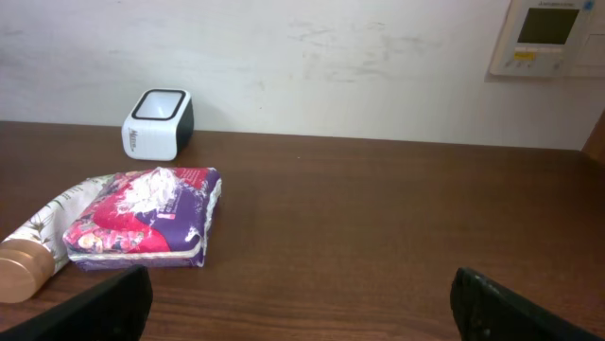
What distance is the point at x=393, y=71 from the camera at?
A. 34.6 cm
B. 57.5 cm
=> B.
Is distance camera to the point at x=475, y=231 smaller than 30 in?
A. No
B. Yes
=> B.
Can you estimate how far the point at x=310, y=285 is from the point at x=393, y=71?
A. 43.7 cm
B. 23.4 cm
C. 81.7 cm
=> A.
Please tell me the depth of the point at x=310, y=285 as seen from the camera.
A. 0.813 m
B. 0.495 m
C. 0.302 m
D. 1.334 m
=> C.
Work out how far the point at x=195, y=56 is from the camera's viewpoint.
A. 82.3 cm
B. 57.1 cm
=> B.
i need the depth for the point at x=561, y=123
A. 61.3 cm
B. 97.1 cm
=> A.
